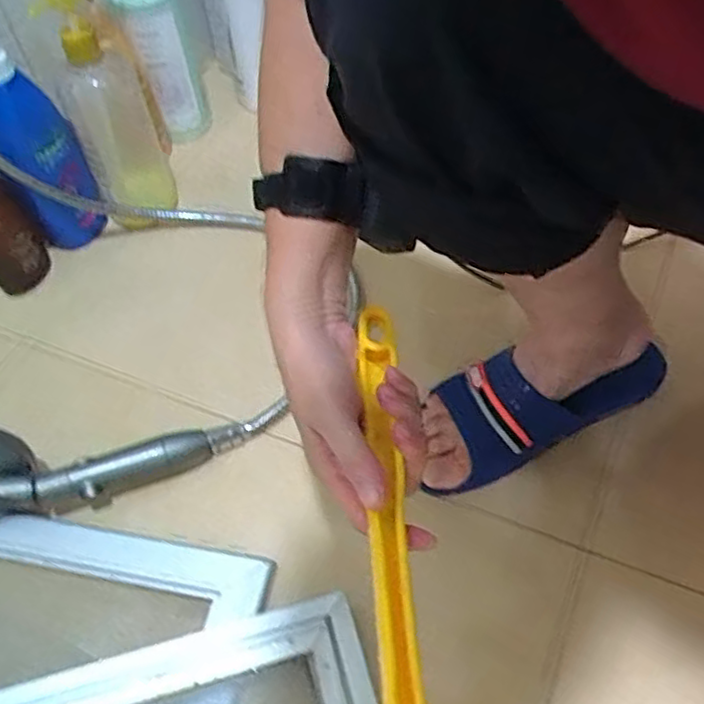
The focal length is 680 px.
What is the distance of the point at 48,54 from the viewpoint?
28.53 inches

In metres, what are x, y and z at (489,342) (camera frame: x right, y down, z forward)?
(0.146, -0.009, 0.728)

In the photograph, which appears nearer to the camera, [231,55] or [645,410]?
[645,410]

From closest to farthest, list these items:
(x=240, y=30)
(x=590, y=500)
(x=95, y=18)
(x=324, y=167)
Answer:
(x=324, y=167) < (x=590, y=500) < (x=95, y=18) < (x=240, y=30)

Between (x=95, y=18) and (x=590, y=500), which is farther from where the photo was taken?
(x=95, y=18)

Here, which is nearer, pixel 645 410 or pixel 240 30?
pixel 645 410

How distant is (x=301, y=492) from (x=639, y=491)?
30.1 cm

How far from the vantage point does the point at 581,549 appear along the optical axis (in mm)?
563

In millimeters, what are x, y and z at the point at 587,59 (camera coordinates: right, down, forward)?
(82, -101, 247)

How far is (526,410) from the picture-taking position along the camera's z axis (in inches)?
22.45

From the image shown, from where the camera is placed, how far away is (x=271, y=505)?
612mm

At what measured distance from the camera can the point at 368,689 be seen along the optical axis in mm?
478

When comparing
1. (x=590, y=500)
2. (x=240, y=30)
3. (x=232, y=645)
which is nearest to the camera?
(x=232, y=645)

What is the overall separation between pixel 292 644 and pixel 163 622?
112 mm

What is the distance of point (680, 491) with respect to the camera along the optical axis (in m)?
0.600

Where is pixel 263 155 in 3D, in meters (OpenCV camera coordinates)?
(-0.057, -0.124, 0.440)

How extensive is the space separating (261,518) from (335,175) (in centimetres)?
32.2

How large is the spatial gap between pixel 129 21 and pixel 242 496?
22.20 inches

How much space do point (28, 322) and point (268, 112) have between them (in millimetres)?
429

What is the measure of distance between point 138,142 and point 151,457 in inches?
15.74

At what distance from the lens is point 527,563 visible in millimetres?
552

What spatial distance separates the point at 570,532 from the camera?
57.2 centimetres

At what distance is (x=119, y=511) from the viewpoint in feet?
1.948
